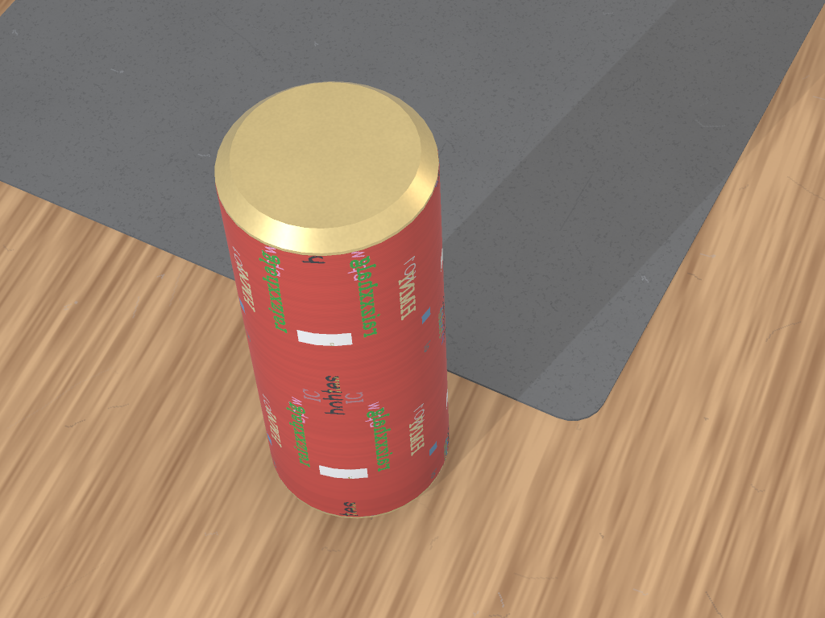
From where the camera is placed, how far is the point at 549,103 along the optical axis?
1.902ft

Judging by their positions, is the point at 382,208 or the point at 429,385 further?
the point at 429,385

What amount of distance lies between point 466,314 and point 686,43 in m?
0.139

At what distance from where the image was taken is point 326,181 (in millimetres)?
390

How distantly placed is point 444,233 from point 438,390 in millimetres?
100

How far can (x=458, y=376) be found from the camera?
20.38 inches

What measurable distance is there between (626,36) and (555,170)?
6.7 cm

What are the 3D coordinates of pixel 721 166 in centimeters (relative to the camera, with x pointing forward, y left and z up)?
(56.1, -10.3, 4.7)

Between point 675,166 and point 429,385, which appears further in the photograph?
point 675,166

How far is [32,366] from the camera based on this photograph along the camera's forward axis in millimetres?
525

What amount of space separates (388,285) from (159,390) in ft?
0.466

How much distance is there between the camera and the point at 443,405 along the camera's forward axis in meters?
0.472

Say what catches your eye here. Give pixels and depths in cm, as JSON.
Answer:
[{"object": "can", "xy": [342, 290], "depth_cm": 39.5}]

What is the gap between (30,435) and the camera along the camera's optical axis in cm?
51.1

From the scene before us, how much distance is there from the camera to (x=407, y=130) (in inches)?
15.68

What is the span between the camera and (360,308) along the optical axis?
1.320 feet

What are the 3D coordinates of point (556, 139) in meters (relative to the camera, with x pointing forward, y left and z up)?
(0.570, -0.049, 0.057)

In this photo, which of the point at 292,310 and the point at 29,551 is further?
the point at 29,551
